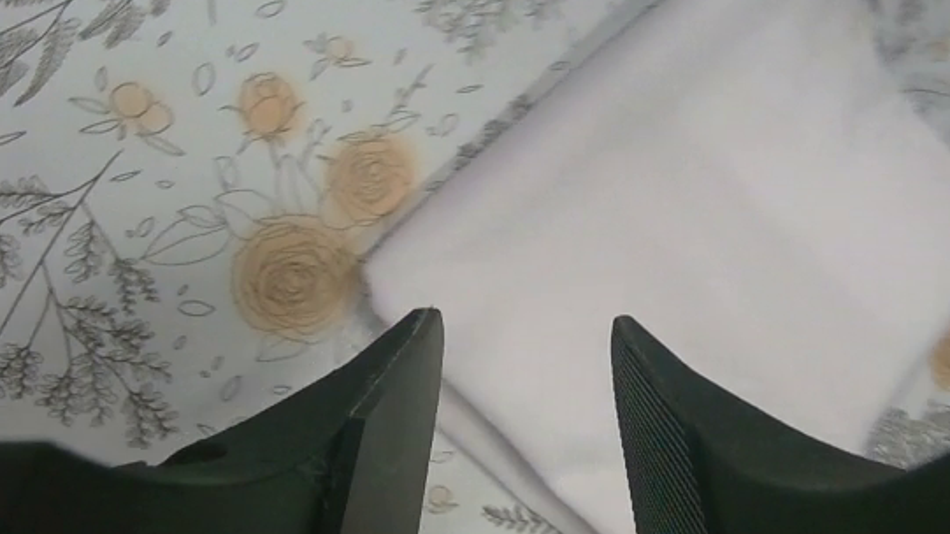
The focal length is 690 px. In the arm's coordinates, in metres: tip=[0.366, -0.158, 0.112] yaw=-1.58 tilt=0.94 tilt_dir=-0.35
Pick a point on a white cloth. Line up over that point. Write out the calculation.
White cloth: at (734, 185)
Spot straight below the gripper: (420, 295)
Offset right in the picture: about 0.125 m
Offset up in the picture: about 0.039 m
Picture right, in the arm's axes = (cos(yaw), sin(yaw)) = (cos(-1.58), sin(-1.58)) = (-0.009, -1.000)
Picture up, in the arm's axes = (-sin(yaw), cos(yaw)) = (1.000, -0.009)
Move = offset right * picture right + offset up * picture up = 0.125 * (-0.009, -1.000) + 0.039 * (1.000, -0.009) = (0.038, -0.125) m
Target = tip + move = (0.366, -0.158) + (0.038, -0.125) = (0.404, -0.283) m
Distance to move = sqrt(0.038^2 + (-0.125)^2) = 0.131 m
Lined up before the move (within 0.02 m)? 0.131 >= 0.02, so no
